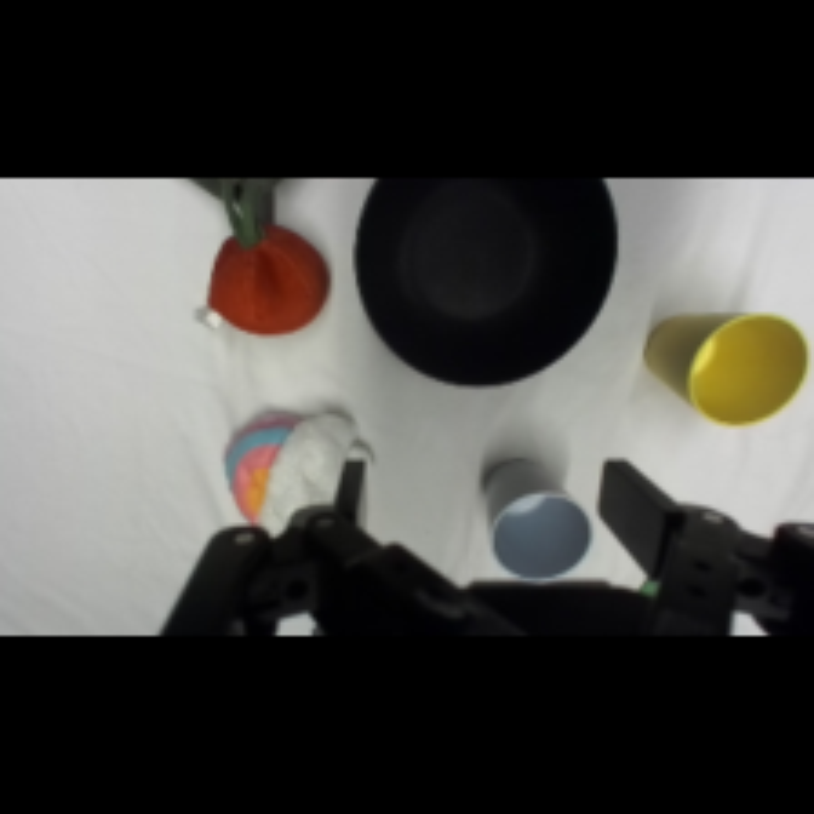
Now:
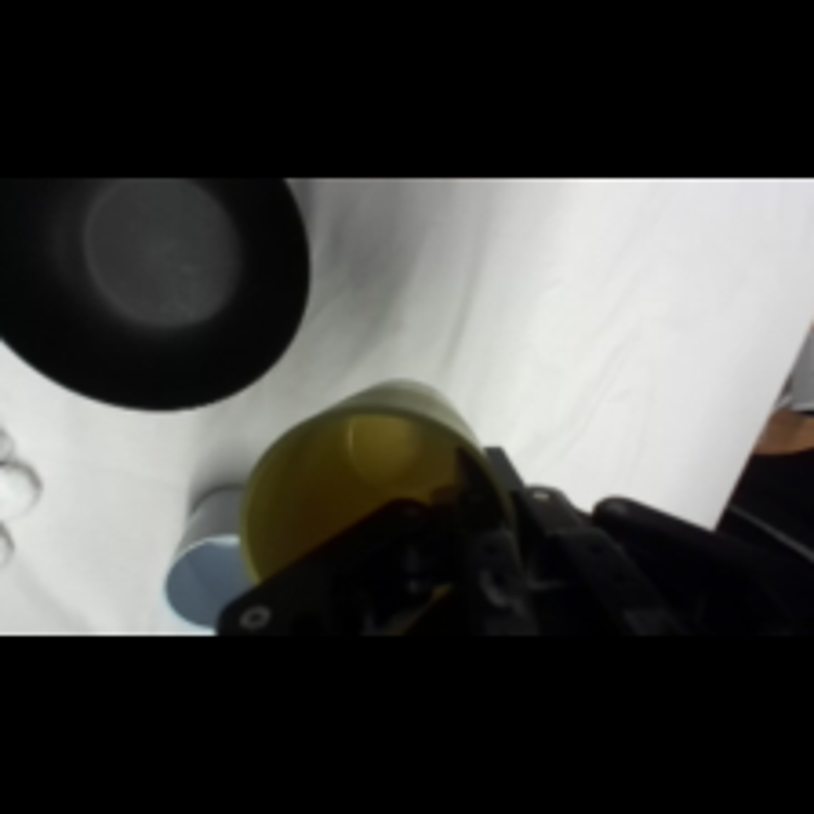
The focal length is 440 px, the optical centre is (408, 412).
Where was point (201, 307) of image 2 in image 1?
[498, 300]
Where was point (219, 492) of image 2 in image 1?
[506, 465]
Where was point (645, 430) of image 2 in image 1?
out of view
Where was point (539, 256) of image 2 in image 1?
out of view
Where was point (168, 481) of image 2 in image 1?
[465, 455]
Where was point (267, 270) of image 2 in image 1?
[558, 259]
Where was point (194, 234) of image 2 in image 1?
[495, 239]
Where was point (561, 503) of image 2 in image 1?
on the gripper
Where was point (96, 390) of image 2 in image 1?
[442, 372]
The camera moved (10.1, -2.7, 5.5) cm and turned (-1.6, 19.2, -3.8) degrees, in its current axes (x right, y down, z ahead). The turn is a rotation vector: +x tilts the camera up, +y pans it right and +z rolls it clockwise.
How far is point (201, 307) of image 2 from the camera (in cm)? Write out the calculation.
Same point in image 1: (498, 300)
Lens distortion: small
With the camera's turn undone = (498, 300) rotated by (1.6, -19.2, 3.8) degrees = (357, 290)
Shift in x = 357 - 201 = 156 px
Pixels from centre = 357 - 408 = -51 px
Depth = (focal length * move right - pixels from centre * move ahead) / shift = (440 * 10.1 - (-51) * 5.5) / 156 = (4444 - (-280.5)) / 156 = 4724.5 / 156 = 30.3 cm
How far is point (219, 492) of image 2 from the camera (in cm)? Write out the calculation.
Same point in image 1: (506, 465)
Lens distortion: small
With the camera's turn undone = (506, 465) rotated by (1.6, -19.2, 3.8) degrees = (354, 453)
Shift in x = 354 - 219 = 135 px
Pixels from centre = 354 - 408 = -54 px
Depth = (focal length * move right - pixels from centre * move ahead) / shift = (440 * 10.1 - (-54) * 5.5) / 135 = (4444 - (-297)) / 135 = 4741 / 135 = 35.1 cm
